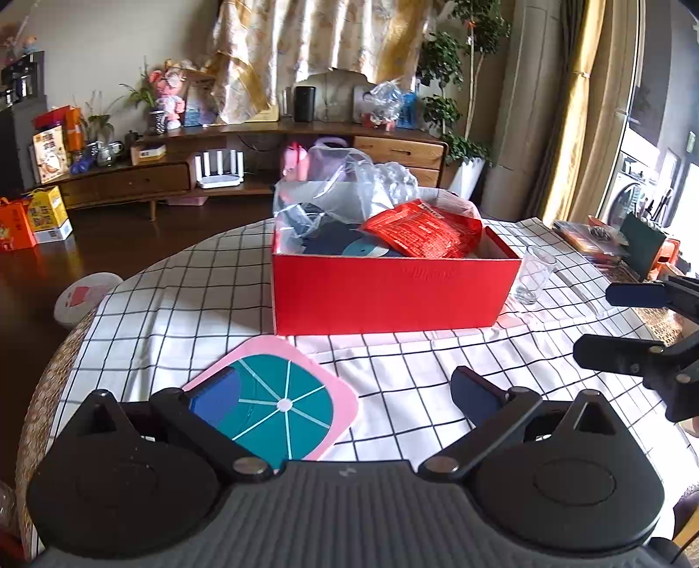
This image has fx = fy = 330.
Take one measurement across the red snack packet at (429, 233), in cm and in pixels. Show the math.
Physical size ≈ 13.9 cm
Edges: (376, 214), (475, 250)
Size in pixels = √((475 − 376)² + (250 − 214)²) = 105 px
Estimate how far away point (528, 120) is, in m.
1.471
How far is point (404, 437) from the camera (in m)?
0.273
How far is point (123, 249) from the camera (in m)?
1.358
